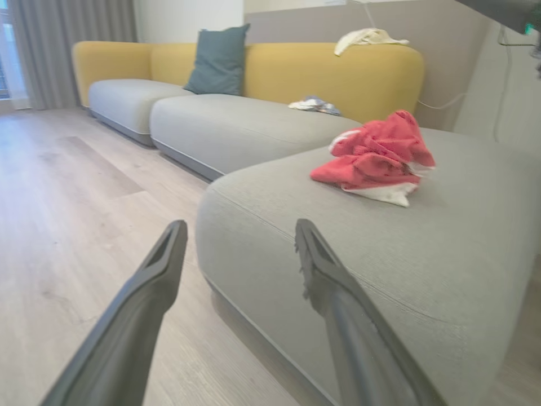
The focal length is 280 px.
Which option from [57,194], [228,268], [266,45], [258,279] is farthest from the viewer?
[266,45]

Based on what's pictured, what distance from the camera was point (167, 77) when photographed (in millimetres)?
2287

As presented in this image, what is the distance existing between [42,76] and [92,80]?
0.844 meters

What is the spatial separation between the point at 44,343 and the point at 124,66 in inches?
95.87

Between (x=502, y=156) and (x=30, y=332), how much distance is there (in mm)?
1335

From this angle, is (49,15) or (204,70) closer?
(204,70)

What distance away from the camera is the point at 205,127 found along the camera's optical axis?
3.980 feet

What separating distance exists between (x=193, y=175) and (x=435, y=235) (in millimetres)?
1242

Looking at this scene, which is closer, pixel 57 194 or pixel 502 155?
pixel 502 155

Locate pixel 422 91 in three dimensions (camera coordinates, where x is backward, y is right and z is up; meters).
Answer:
(-1.399, 0.758, 0.562)

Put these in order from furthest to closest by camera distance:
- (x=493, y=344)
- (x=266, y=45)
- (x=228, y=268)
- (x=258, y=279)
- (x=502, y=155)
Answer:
1. (x=266, y=45)
2. (x=502, y=155)
3. (x=228, y=268)
4. (x=258, y=279)
5. (x=493, y=344)

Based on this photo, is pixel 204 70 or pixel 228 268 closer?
pixel 228 268

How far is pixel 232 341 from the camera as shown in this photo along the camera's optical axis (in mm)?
640

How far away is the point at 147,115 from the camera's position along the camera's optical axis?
160.4 cm

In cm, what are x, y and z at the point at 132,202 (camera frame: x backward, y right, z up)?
(-114.5, -59.9, 0.4)

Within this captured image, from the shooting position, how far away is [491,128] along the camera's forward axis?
4.300ft

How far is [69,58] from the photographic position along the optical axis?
2606 millimetres

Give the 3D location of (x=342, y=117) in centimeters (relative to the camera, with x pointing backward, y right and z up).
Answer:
(-133.7, 34.2, 41.6)

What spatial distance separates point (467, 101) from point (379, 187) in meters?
1.228

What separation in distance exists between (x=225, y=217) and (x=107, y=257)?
54.4cm

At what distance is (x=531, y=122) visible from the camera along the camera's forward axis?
3.955 feet

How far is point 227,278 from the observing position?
572 mm

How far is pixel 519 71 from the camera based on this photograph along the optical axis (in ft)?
3.859
